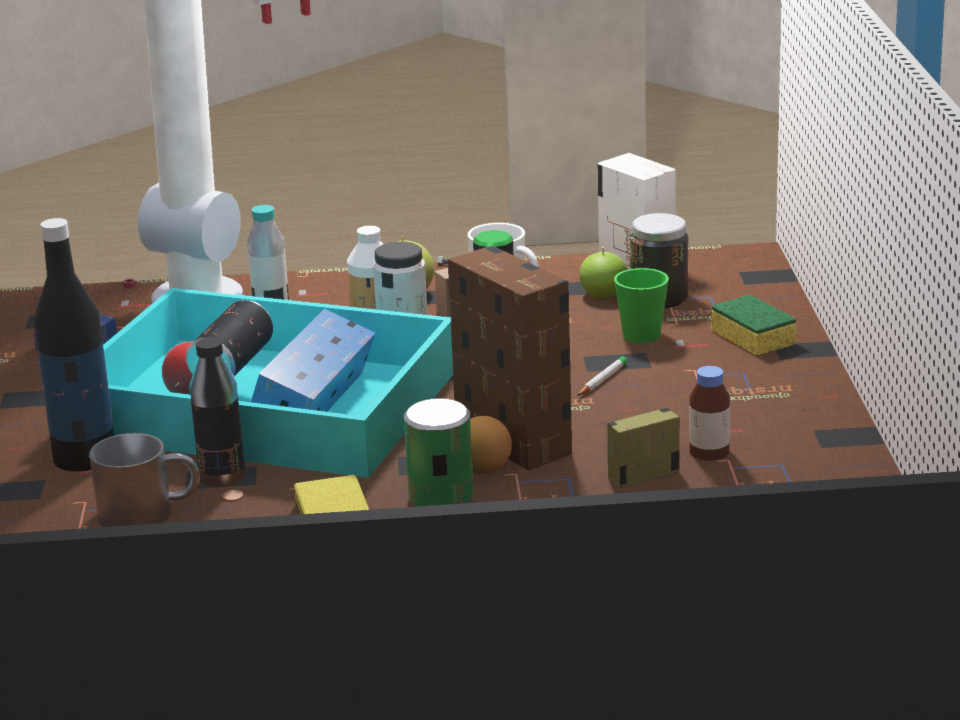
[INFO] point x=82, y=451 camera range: 246 centimetres.
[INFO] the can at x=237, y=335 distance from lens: 255 centimetres.
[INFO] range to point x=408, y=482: 236 centimetres.
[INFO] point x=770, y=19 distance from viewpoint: 582 centimetres.
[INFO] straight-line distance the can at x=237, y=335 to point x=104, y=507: 32 centimetres.
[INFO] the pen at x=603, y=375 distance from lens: 263 centimetres.
